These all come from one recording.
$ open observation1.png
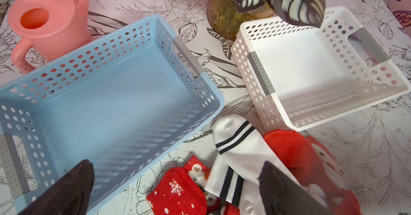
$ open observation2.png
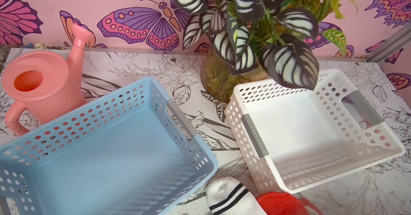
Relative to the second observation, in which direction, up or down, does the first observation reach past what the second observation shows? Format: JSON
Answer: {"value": "down"}
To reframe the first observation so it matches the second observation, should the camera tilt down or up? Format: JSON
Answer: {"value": "up"}
